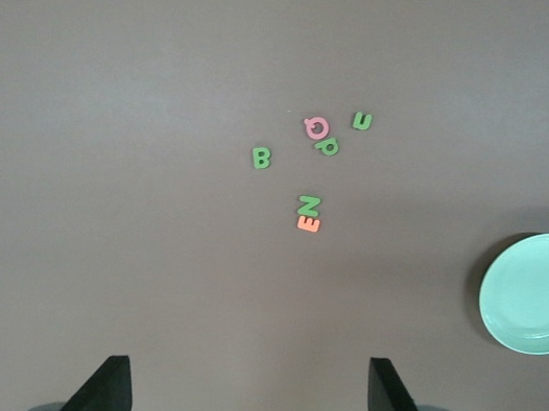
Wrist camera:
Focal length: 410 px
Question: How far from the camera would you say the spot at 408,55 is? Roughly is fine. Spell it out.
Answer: Sixty centimetres.

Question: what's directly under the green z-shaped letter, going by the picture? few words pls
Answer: an orange letter

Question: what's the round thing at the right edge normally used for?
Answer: serving or holding food

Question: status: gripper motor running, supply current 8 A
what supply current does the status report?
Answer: 8 A

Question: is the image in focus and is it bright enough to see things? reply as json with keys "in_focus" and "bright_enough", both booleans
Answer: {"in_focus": true, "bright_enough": true}

